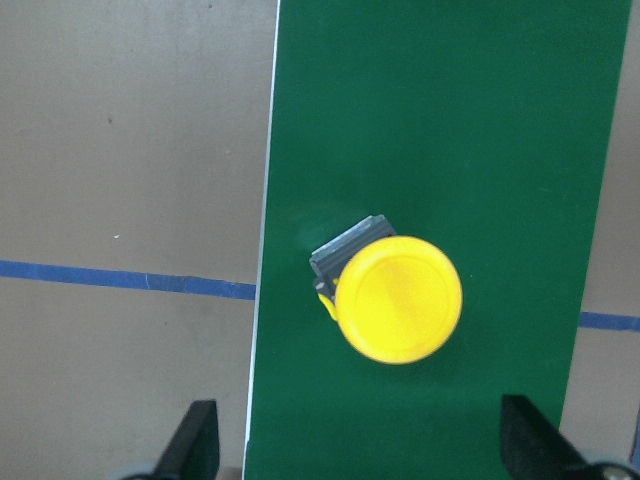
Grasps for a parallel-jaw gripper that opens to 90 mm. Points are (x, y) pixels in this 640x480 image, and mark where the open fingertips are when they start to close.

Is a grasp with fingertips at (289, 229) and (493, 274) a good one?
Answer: Yes

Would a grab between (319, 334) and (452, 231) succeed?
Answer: Yes

